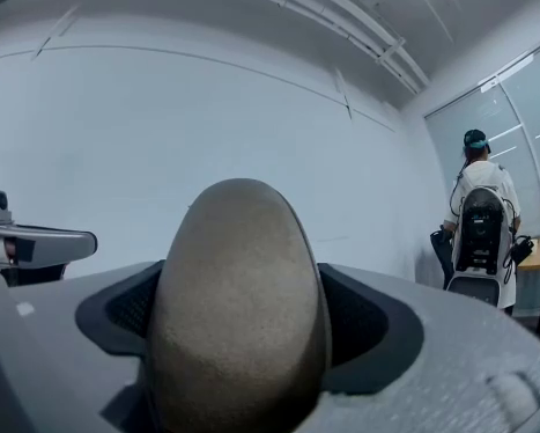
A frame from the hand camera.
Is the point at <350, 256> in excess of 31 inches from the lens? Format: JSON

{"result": true}

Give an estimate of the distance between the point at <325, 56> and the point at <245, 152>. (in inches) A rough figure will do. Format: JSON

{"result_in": 60}

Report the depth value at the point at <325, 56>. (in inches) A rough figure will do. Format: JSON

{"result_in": 51}

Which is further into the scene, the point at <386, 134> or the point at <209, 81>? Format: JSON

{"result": "point at <386, 134>"}

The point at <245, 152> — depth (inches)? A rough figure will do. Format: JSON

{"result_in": 31}

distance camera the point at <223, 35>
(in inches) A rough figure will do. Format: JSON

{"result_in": 31}

